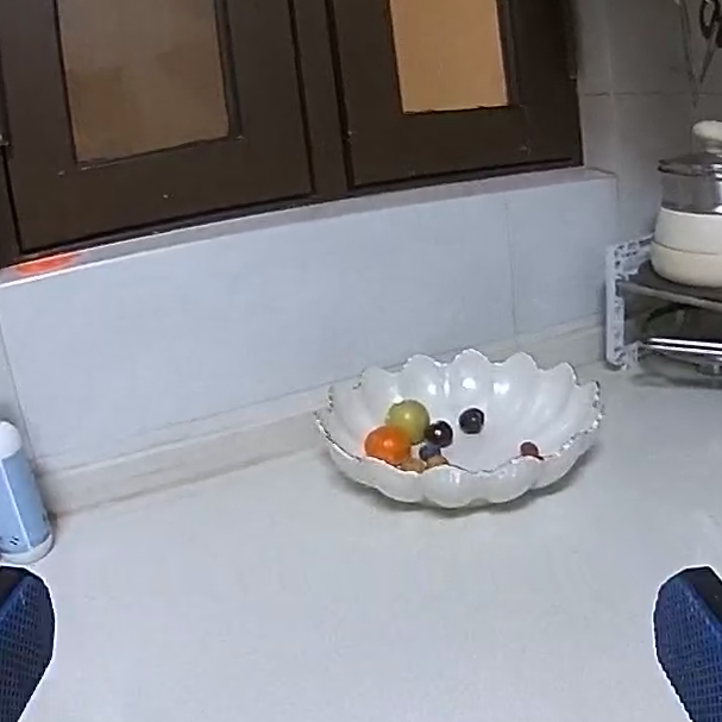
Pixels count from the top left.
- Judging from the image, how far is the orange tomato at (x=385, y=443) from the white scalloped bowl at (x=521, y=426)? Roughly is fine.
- About 0.16 m.
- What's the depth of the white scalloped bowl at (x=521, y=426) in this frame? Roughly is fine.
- About 0.78 m.
